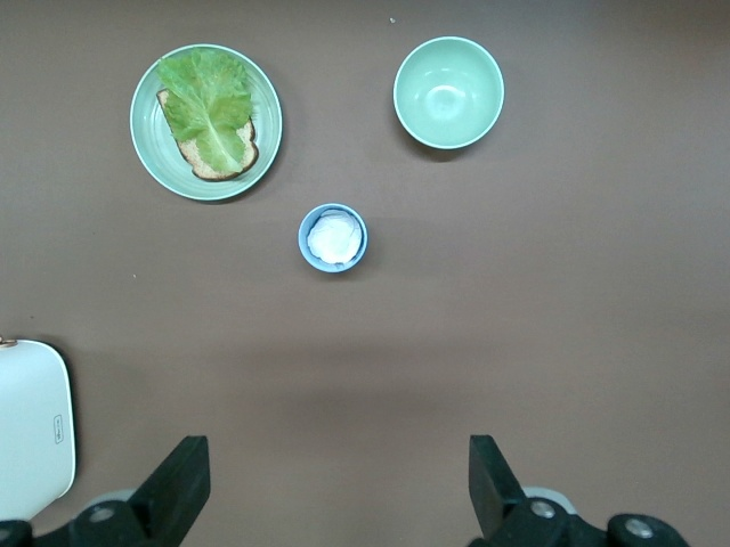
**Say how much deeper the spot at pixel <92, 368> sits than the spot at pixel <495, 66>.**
0.095 m

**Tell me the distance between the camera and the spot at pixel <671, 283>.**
0.609 m

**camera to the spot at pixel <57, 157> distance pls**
0.605 m

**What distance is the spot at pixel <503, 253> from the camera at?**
0.609 m

